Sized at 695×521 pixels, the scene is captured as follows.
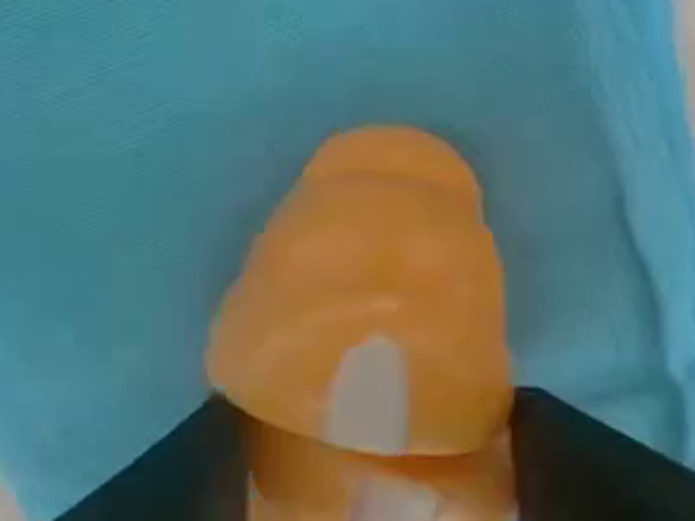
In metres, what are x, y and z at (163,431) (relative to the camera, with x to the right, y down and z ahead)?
(-0.030, 0.028, 0.123)

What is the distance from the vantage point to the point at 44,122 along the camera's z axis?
4.43 inches

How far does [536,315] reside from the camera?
12.6 cm

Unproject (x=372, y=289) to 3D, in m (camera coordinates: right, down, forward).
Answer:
(0.003, 0.004, 0.097)

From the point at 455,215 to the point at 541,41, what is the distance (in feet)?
0.10

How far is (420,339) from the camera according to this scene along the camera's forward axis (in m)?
0.10

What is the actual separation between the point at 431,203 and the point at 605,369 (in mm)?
46

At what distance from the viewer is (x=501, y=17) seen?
0.375ft

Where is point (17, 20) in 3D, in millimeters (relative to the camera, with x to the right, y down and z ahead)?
(-48, -35, 109)

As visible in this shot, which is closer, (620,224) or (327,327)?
(327,327)

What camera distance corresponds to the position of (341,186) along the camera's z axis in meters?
0.11

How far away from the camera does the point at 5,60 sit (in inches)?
4.35

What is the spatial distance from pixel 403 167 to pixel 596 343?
46 millimetres

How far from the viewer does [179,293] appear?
0.12 m

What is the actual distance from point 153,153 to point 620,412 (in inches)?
3.41

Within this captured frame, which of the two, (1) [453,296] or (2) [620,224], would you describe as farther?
(2) [620,224]

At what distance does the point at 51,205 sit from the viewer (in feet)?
0.38

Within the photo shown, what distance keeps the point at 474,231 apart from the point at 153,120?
49mm

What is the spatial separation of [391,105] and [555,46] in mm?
26

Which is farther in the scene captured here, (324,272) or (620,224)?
(620,224)

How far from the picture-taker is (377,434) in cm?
9.5
